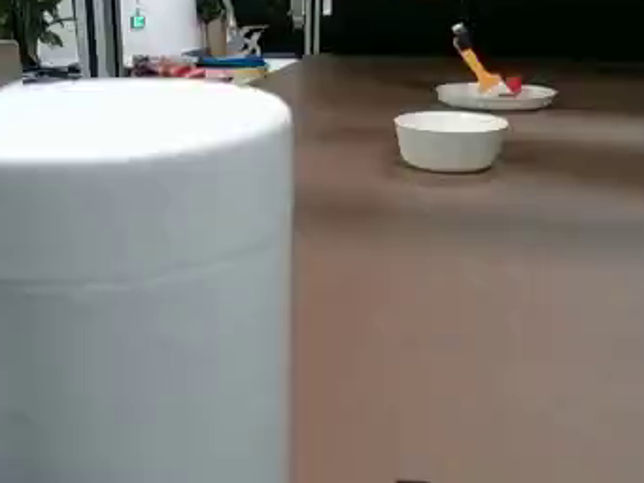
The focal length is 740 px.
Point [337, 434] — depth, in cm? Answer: Approximately 33.6 cm.
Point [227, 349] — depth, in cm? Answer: Approximately 10.0 cm.
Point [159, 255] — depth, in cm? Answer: Approximately 8.8 cm.
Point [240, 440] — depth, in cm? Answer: Approximately 10.7 cm.
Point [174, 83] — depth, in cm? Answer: Approximately 12.6 cm.
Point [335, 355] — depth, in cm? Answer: Approximately 40.7 cm.
